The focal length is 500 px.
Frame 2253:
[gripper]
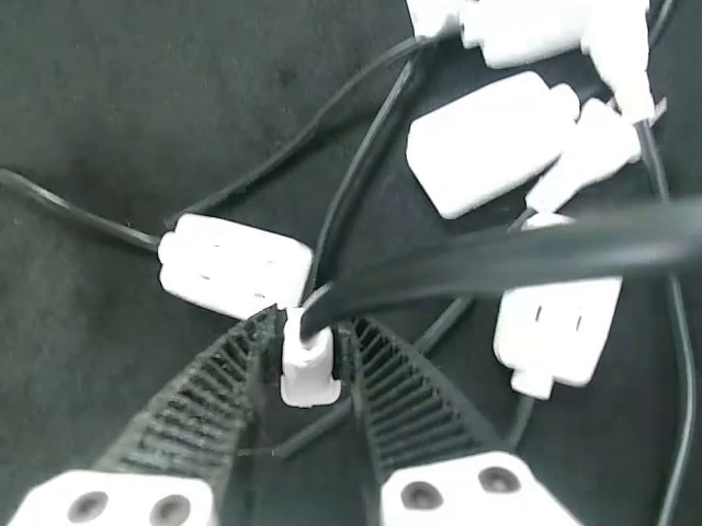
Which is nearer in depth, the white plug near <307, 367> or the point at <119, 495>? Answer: The point at <119, 495>, by the look of it.
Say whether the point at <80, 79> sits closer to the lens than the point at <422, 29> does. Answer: No.
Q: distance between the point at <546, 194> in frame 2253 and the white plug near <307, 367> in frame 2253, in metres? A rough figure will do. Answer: It's about 0.10 m.
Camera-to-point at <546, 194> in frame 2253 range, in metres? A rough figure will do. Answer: 0.17 m from the camera.
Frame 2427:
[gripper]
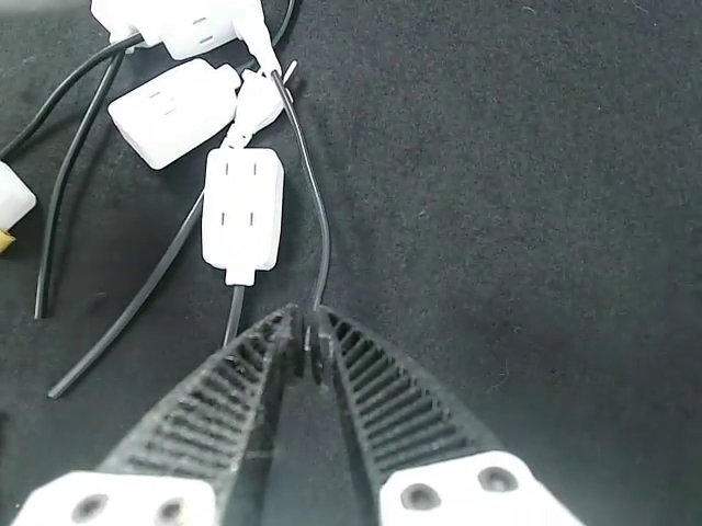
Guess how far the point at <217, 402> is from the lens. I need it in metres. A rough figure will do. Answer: 0.10 m.
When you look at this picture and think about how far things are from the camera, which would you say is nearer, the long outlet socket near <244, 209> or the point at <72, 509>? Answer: It looks like the point at <72, 509> is nearer.
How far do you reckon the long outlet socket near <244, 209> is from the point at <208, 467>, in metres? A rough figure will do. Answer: Around 0.13 m, point to point.
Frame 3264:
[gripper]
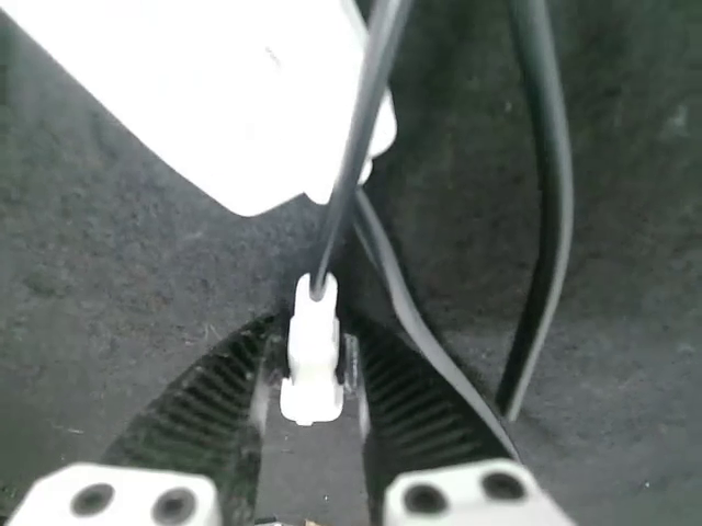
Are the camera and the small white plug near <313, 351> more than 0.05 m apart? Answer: Yes.
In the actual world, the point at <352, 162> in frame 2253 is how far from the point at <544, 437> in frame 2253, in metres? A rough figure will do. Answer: They're about 0.12 m apart.
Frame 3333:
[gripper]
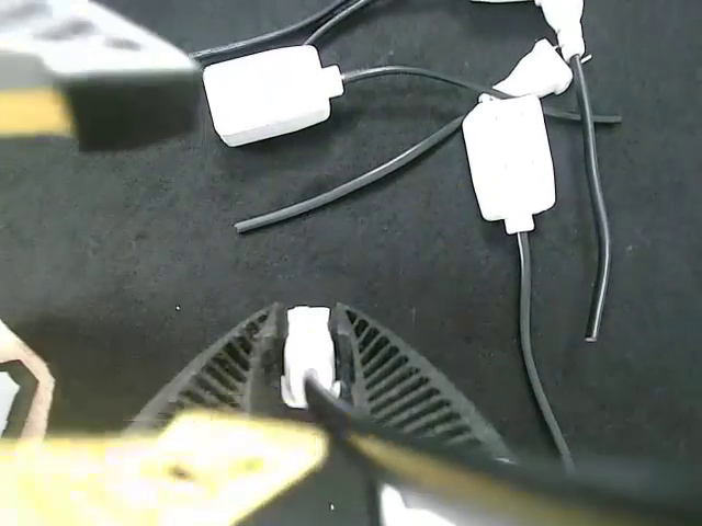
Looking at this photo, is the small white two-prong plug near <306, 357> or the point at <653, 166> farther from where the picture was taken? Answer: I think the point at <653, 166>.
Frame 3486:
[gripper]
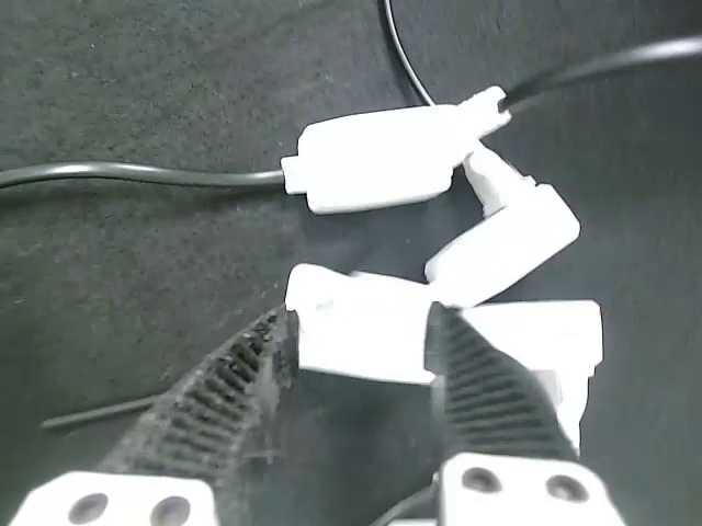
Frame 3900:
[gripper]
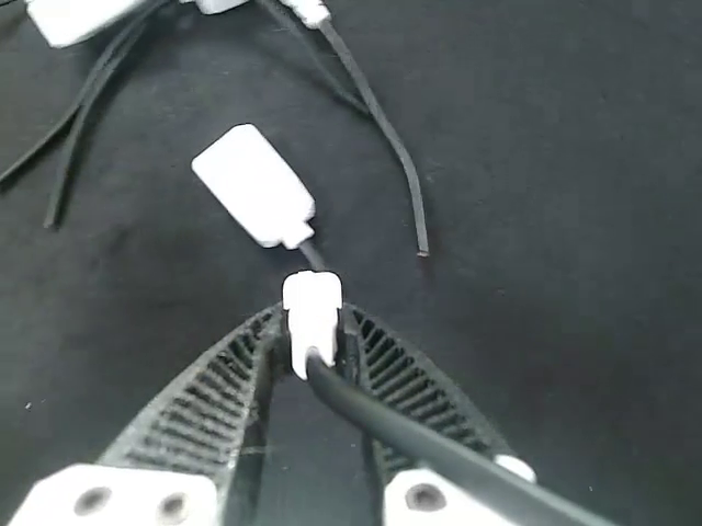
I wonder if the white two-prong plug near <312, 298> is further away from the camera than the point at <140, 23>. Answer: No.
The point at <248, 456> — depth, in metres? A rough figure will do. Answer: Roughly 0.09 m from the viewpoint.
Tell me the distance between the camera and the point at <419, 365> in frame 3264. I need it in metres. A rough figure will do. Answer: Maybe 0.10 m.
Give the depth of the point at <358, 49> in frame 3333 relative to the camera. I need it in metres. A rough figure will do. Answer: It's roughly 0.24 m from the lens.
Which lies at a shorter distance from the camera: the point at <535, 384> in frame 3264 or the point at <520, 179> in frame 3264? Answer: The closer one is the point at <520, 179> in frame 3264.
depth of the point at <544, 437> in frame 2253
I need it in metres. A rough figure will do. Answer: I'd say 0.17 m.
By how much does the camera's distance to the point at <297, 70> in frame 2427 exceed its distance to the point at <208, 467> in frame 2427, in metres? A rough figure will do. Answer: 0.16 m behind.
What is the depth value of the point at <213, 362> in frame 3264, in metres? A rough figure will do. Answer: 0.11 m from the camera.
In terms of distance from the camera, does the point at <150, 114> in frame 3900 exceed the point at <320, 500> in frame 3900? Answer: Yes.
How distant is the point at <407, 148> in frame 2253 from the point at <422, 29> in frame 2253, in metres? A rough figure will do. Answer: Around 0.04 m, point to point.
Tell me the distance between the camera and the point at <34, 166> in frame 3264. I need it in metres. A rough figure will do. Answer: I'd estimate 0.09 m.
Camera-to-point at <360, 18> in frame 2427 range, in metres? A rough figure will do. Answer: Roughly 0.24 m from the viewpoint.
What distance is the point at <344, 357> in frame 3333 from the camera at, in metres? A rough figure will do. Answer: Roughly 0.12 m from the viewpoint.
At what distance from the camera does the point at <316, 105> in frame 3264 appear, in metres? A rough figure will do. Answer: Its depth is about 0.07 m.
